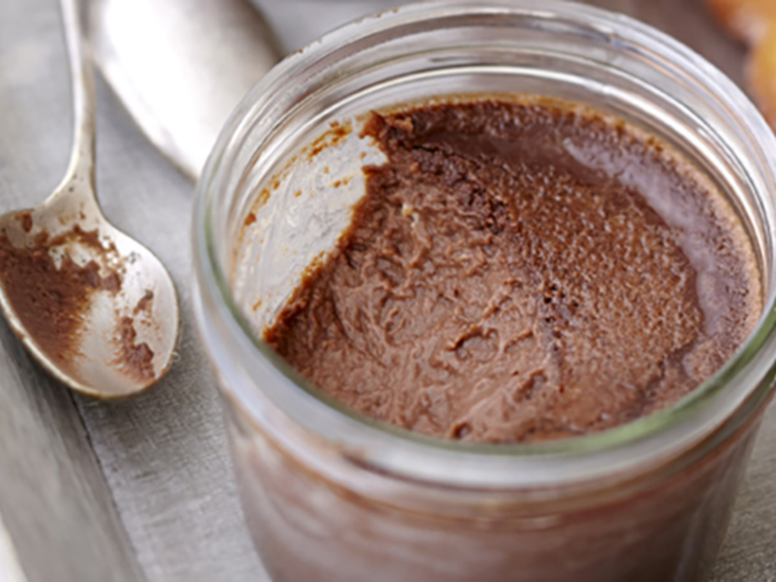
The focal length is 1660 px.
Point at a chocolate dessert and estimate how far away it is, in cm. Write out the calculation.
Pixel: (521, 276)
Edge pixels: (265, 331), (750, 249)
Span in pixels = √((750 − 265)² + (331 − 249)²) = 492 px
True span ≈ 6.7 cm
Depth = focal length × true span / span in pixels = 1660 × 6.7 / 492 = 22.6 cm
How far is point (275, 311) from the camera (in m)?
0.228
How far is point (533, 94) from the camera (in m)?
0.247
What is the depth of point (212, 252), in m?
0.201
